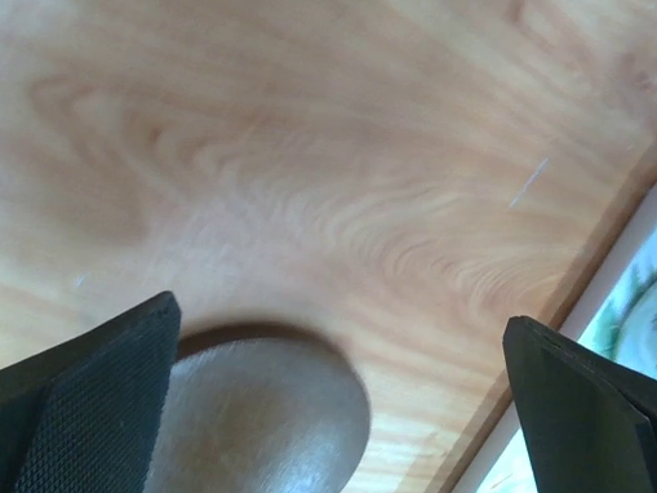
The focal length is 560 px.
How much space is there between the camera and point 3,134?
14.4 cm

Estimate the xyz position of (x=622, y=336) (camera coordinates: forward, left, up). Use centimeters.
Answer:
(27.1, -14.7, -4.5)

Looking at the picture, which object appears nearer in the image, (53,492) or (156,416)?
(53,492)

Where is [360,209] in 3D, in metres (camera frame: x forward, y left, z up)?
(0.194, -0.011, 0.013)

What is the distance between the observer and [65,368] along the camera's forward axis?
97mm

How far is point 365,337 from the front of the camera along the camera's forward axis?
22.1cm

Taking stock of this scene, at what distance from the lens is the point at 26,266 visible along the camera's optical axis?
0.160m

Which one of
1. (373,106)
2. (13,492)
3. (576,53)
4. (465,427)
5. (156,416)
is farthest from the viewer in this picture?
(465,427)

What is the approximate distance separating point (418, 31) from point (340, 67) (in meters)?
0.028

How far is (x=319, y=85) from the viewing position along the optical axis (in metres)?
0.170

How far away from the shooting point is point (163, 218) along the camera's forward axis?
0.169 m

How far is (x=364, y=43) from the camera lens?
0.554 ft

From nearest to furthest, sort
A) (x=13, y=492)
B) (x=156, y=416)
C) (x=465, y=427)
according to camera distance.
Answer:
(x=13, y=492)
(x=156, y=416)
(x=465, y=427)

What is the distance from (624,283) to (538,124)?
0.340 ft

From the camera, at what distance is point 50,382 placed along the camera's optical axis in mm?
90

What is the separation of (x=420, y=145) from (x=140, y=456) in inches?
5.09

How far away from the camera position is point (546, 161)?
21.7cm

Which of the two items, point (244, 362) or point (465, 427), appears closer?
point (244, 362)

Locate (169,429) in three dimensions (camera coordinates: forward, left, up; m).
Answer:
(0.190, 0.054, -0.062)

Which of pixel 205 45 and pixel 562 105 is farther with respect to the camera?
pixel 562 105

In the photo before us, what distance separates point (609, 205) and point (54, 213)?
0.218 metres

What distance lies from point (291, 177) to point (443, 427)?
154 mm

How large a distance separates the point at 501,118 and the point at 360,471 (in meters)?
0.168
